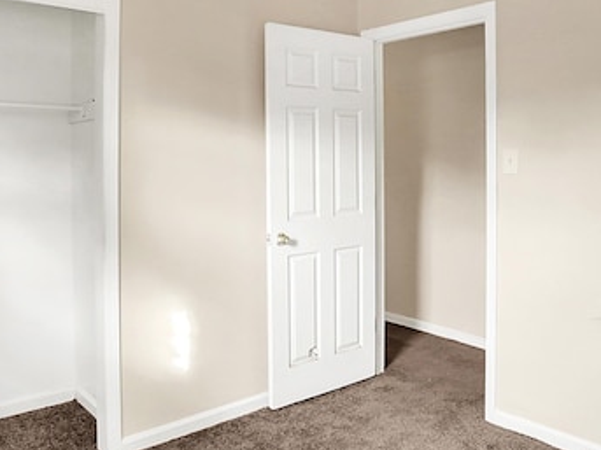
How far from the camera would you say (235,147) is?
10.7ft

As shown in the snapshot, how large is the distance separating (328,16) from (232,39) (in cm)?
78

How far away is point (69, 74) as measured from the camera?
3442mm

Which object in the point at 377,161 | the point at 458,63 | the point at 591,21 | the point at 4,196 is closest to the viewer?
the point at 591,21

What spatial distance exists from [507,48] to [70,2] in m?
2.16

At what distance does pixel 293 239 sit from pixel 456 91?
6.79 feet

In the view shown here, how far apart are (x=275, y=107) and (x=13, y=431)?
2.21 metres

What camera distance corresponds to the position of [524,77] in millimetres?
3040

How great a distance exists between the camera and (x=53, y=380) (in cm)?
355

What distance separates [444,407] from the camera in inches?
138

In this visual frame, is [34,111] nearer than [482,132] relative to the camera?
Yes

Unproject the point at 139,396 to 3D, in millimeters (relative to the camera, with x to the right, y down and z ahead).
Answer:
(-791, 832, 2998)

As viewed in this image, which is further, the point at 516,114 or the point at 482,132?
the point at 482,132

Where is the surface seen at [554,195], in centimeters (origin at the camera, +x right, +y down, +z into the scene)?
(123, -15, 298)

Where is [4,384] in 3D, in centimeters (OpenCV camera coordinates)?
(-165, 88, 337)

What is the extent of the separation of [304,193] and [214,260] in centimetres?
65

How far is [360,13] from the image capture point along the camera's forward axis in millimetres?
3835

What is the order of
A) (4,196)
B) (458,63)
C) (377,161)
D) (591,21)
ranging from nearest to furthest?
(591,21) < (4,196) < (377,161) < (458,63)

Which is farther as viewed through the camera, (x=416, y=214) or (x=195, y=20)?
(x=416, y=214)

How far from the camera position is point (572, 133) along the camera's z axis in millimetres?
2895

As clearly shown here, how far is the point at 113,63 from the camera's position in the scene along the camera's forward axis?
2.76 metres

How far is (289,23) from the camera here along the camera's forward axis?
346 cm

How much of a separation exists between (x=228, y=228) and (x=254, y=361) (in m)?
0.78
